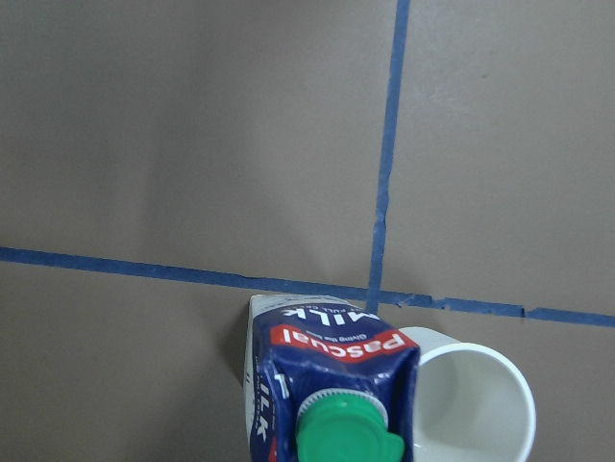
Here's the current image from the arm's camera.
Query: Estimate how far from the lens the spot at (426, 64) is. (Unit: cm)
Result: 35.8
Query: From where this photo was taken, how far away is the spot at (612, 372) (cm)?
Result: 37.2
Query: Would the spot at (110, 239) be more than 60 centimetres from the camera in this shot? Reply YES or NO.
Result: NO
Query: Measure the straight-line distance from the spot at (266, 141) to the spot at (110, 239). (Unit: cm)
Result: 13.3
